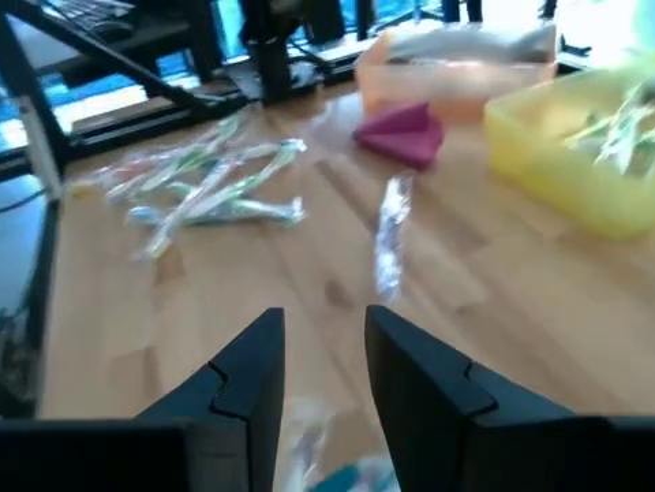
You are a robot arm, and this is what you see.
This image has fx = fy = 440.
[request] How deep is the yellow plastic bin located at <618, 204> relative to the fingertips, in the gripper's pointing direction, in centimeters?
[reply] 24.5
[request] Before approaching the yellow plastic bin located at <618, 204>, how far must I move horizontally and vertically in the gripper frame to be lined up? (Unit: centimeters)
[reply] right 25.4 and down 3.8
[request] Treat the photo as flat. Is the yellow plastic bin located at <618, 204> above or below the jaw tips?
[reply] above
